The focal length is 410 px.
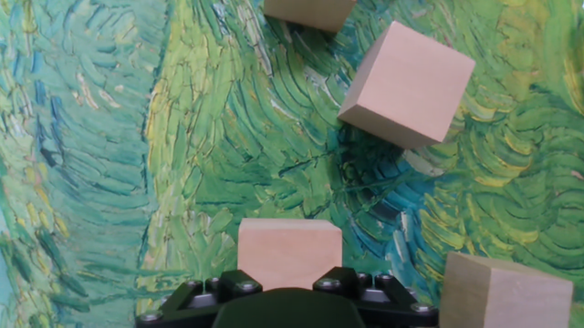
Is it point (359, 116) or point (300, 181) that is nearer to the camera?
point (359, 116)

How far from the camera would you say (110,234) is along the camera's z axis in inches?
11.44

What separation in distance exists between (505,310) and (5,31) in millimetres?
382

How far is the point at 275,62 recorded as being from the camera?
0.309 meters

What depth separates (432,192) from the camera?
0.318 m

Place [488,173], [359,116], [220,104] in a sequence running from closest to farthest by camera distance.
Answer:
[359,116], [220,104], [488,173]

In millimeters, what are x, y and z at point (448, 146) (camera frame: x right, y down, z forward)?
(120, -11, 321)

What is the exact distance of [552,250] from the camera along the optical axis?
328 mm

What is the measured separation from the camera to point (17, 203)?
0.934ft

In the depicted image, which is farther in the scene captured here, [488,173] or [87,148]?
[488,173]

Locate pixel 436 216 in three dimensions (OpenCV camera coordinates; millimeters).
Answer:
(110, 43, 318)

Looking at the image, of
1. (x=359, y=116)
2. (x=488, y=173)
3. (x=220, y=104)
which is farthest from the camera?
(x=488, y=173)

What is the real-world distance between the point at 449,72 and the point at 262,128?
13.3 cm

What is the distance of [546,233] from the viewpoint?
328 millimetres

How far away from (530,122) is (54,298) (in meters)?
0.378

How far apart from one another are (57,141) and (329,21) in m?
0.210

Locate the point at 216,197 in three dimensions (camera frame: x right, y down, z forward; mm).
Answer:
(-56, 27, 300)

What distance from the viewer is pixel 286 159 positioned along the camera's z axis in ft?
1.006

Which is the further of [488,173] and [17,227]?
[488,173]

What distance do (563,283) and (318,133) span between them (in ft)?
0.619

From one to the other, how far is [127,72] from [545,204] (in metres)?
0.335

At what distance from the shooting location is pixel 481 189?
323mm

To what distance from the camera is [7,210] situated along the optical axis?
0.283 meters
